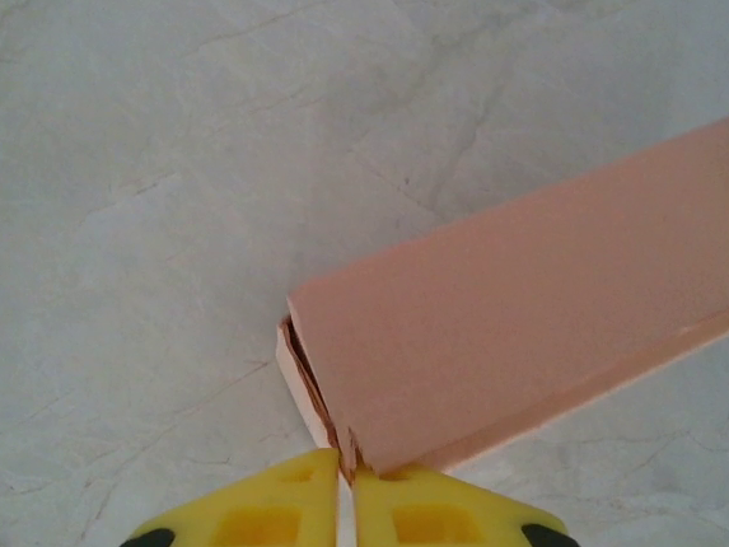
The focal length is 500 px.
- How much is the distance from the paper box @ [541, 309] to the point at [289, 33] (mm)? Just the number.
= 158
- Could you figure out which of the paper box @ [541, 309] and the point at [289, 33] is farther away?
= point at [289, 33]
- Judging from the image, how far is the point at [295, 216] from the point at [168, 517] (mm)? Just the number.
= 145
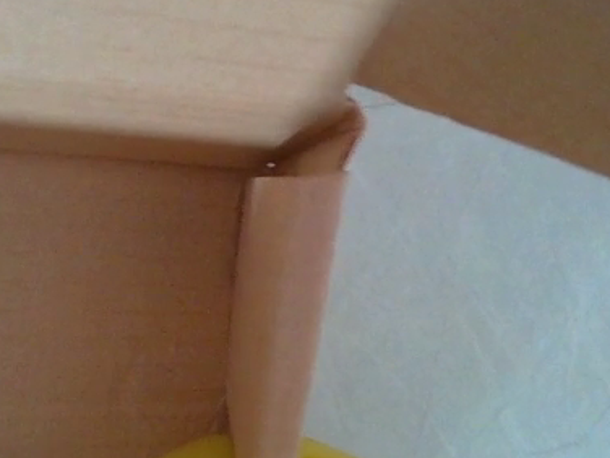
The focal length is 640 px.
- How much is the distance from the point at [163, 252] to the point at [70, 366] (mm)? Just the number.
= 22
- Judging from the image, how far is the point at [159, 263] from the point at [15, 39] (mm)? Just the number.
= 38
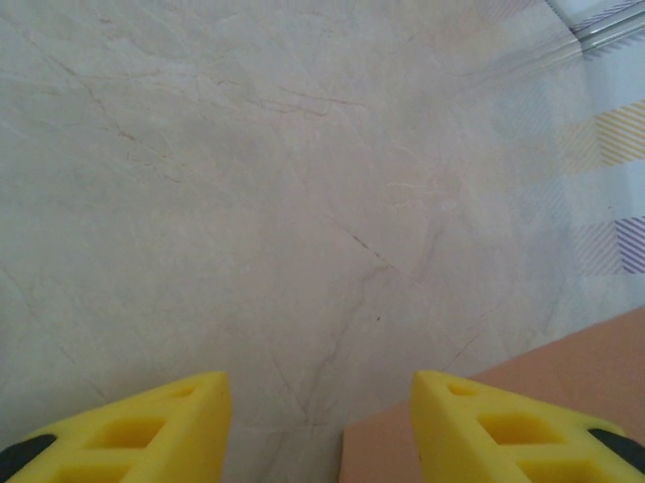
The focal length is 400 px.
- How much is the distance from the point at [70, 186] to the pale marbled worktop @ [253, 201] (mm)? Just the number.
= 50
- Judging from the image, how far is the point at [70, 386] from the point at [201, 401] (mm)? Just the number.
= 32
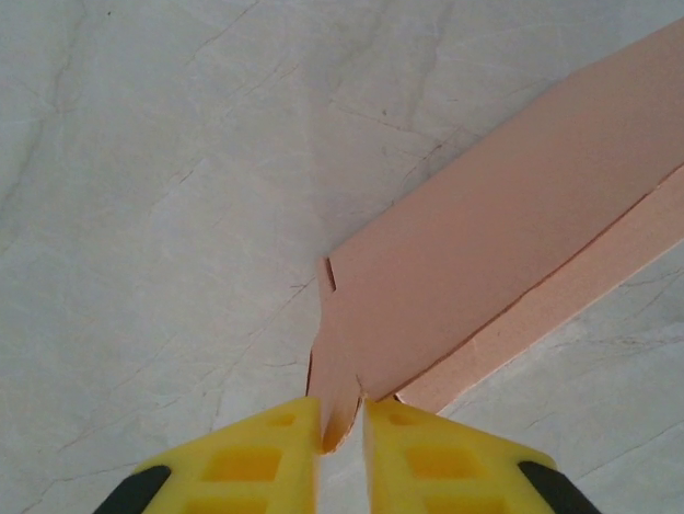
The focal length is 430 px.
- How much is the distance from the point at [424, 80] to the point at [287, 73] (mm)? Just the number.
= 67
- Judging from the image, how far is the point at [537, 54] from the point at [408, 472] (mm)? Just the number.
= 217
